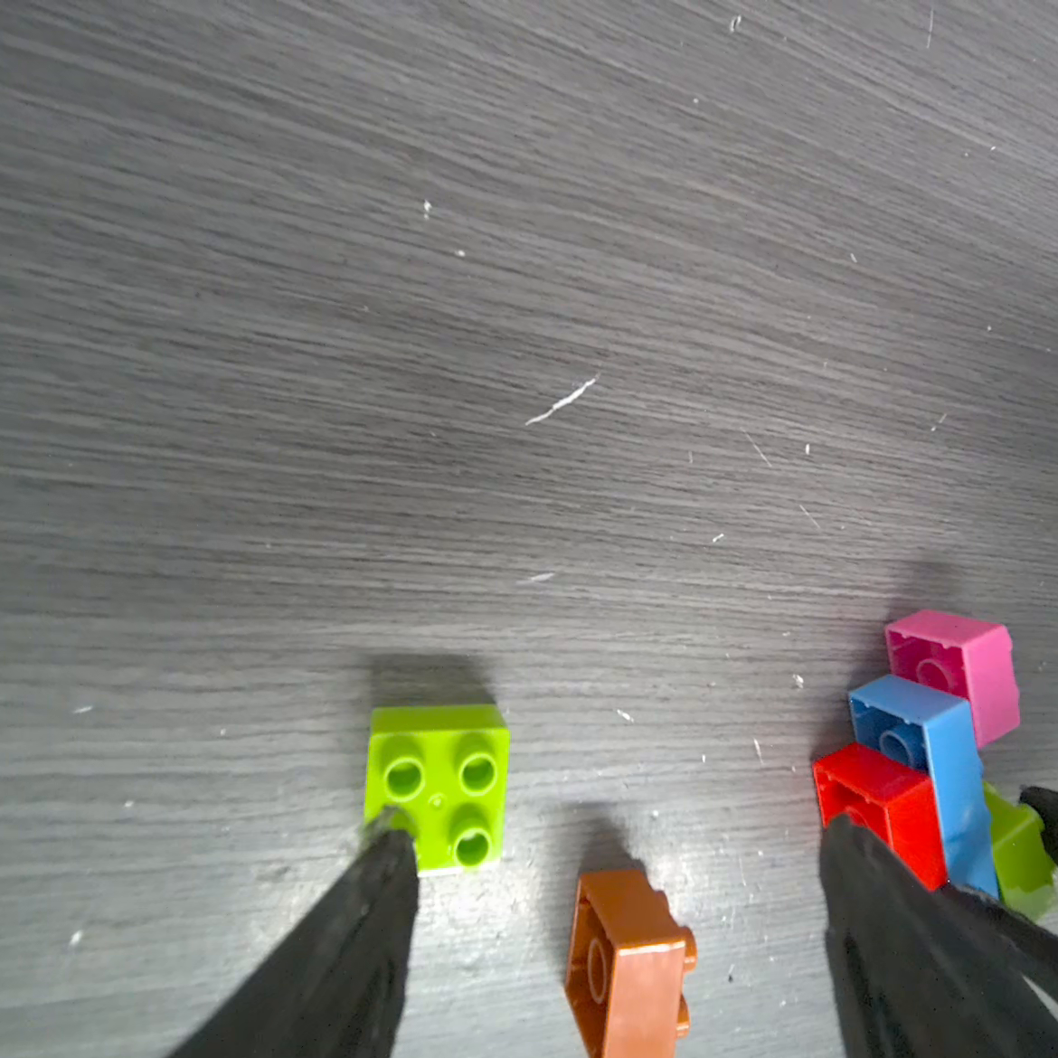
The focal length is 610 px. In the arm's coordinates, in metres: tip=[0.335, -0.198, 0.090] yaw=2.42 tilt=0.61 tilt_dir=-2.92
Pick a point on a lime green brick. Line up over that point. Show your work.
Lime green brick: at (437, 751)
Going straight down, the gripper lands at: (505, 732)
Gap right in the picture ≈ -0.021 m
Gap up in the picture ≈ 0.004 m
Picture right, in the arm's axes = (cos(yaw), sin(yaw)) = (cos(2.42), sin(2.42)) = (-0.751, 0.661)
Picture up, in the arm's axes = (-sin(yaw), cos(yaw)) = (-0.661, -0.751)
Move = gap right × picture right + gap up × picture up = -0.021 × (-0.751, 0.661) + 0.004 × (-0.661, -0.751) = (0.013, -0.017) m
New position = tip + move = (0.335, -0.198) + (0.013, -0.017) = (0.348, -0.215) m
Distance to move = √(0.013² + (-0.017)²) = 0.021 m
Lined up already (within 0.02 m)? 0.021 ≥ 0.02, so no
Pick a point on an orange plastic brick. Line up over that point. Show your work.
Orange plastic brick: at (629, 958)
Going straight down, the gripper lands at: (505, 732)
Gap right in the picture ≈ 0.022 m
Gap up in the picture ≈ -0.043 m
Picture right, in the arm's axes = (cos(yaw), sin(yaw)) = (cos(2.42), sin(2.42)) = (-0.751, 0.661)
Picture up, in the arm's axes = (-sin(yaw), cos(yaw)) = (-0.661, -0.751)
Move = gap right × picture right + gap up × picture up = 0.022 × (-0.751, 0.661) + (-0.043) × (-0.661, -0.751) = (0.012, 0.047) m
New position = tip + move = (0.335, -0.198) + (0.012, 0.047) = (0.347, -0.151) m
Distance to move = √(0.012² + 0.047²) = 0.049 m
Lined up already (within 0.02 m)? 0.049 ≥ 0.02, so no
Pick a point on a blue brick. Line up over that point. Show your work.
Blue brick: at (913, 721)
Going straight down, the gripper lands at: (505, 732)
Gap right in the picture ≈ 0.112 m
Gap up in the picture ≈ -0.001 m
Picture right, in the arm's axes = (cos(yaw), sin(yaw)) = (cos(2.42), sin(2.42)) = (-0.751, 0.661)
Picture up, in the arm's axes = (-sin(yaw), cos(yaw)) = (-0.661, -0.751)
Move = gap right × picture right + gap up × picture up = 0.112 × (-0.751, 0.661) + (-0.001) × (-0.661, -0.751) = (-0.083, 0.075) m
New position = tip + move = (0.335, -0.198) + (-0.083, 0.075) = (0.252, -0.123) m
Distance to move = √((-0.083)² + 0.075²) = 0.112 m
Lined up already (within 0.02 m)? 0.112 ≥ 0.02, so no
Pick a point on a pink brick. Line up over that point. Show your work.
Pink brick: at (949, 653)
Going straight down, the gripper lands at: (505, 732)
Gap right in the picture ≈ 0.131 m
Gap up in the picture ≈ 0.015 m
Picture right, in the arm's axes = (cos(yaw), sin(yaw)) = (cos(2.42), sin(2.42)) = (-0.751, 0.661)
Picture up, in the arm's axes = (-sin(yaw), cos(yaw)) = (-0.661, -0.751)
Move = gap right × picture right + gap up × picture up = 0.131 × (-0.751, 0.661) + 0.015 × (-0.661, -0.751) = (-0.108, 0.075) m
New position = tip + move = (0.335, -0.198) + (-0.108, 0.075) = (0.227, -0.123) m
Distance to move = √((-0.108)² + 0.075²) = 0.131 m
Lined up already (within 0.02 m)? 0.131 ≥ 0.02, so no
